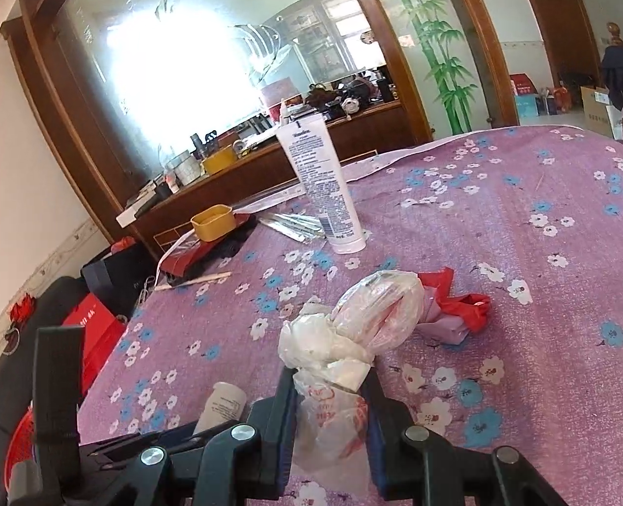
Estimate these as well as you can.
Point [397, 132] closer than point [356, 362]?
No

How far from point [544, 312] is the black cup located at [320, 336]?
Can't see any black cup

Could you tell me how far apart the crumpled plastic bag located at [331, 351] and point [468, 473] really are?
0.064 meters

